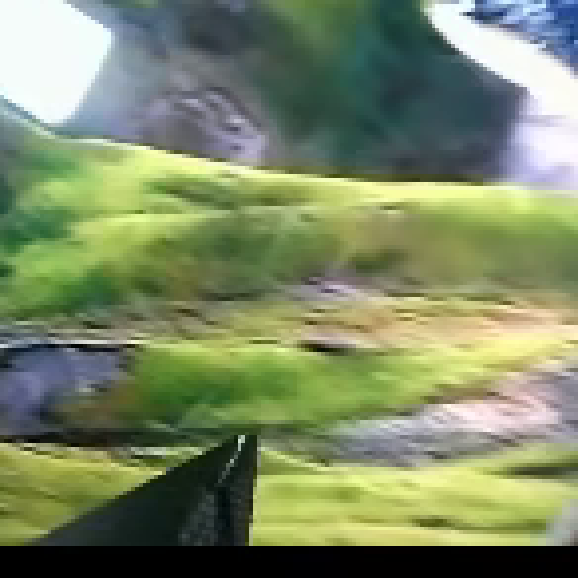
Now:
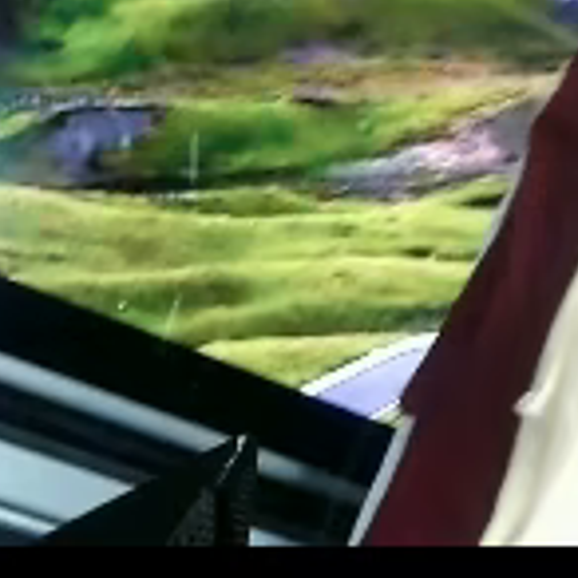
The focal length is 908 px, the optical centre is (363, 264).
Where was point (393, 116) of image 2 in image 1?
[425, 369]
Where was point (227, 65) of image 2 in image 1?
[218, 300]
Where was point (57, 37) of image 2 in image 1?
[4, 261]
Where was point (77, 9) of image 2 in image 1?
[30, 228]
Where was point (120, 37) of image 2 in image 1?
[83, 263]
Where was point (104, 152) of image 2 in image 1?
[57, 399]
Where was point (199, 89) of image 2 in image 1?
[179, 329]
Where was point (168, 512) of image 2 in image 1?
on the gripper
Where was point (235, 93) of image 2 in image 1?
[226, 333]
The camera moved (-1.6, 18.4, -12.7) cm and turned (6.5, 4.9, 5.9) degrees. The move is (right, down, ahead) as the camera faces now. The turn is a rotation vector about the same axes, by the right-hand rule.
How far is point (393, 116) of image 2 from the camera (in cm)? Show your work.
Same point in image 1: (425, 369)
Lens distortion: small
Without the rotation = (425, 369) rotated by (-6.5, -4.9, -5.9) degrees = (364, 472)
Parallax in y = 472 − 116 = 356 px
Pixels from centre = 472 − 264 = 208 px
Depth = (focal length × move down − pixels from centre × move ahead) / parallax = (908 × 18.4 − 208 × (-12.7)) / 356 = (16707.2 − (-2641.6)) / 356 = 19348.8 / 356 = 54.4 cm
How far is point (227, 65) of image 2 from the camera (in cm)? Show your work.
Same point in image 1: (218, 300)
Lens distortion: small
Without the rotation = (218, 300) rotated by (-6.5, -4.9, -5.9) degrees = (145, 425)
Parallax in y = 425 − 65 = 360 px
Pixels from centre = 425 − 264 = 161 px
Depth = (focal length × move down − pixels from centre × move ahead) / parallax = (908 × 18.4 − 161 × (-12.7)) / 360 = (16707.2 − (-2044.7)) / 360 = 18751.9 / 360 = 52.1 cm
